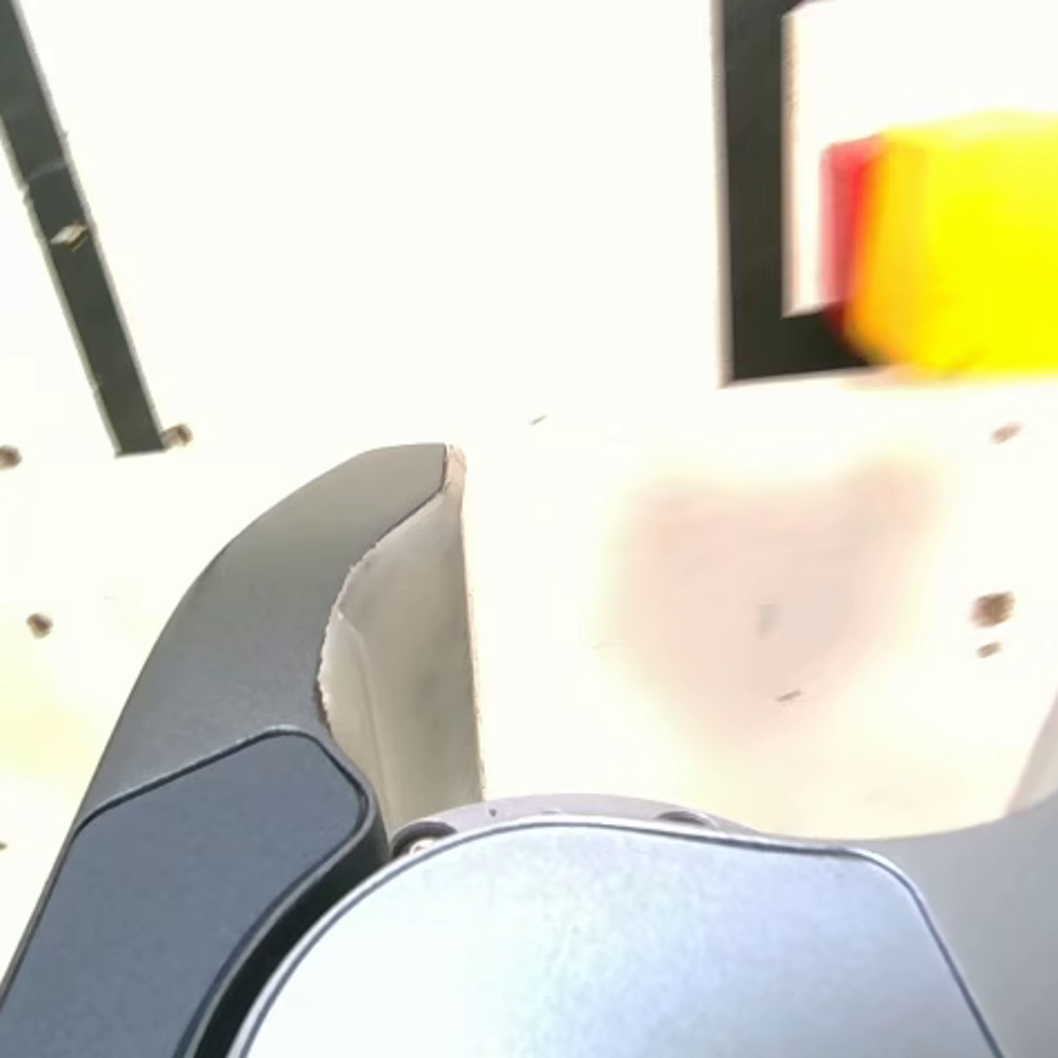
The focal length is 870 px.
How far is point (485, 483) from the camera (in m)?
0.264
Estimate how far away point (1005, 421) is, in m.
0.230
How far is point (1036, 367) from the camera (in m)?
0.146
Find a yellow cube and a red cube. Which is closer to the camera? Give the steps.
Yellow cube: pixel (1019, 241), depth ≈ 14.0 cm
Red cube: pixel (850, 218), depth ≈ 20.3 cm
Depths: 14.0 < 20.3
Answer: yellow cube
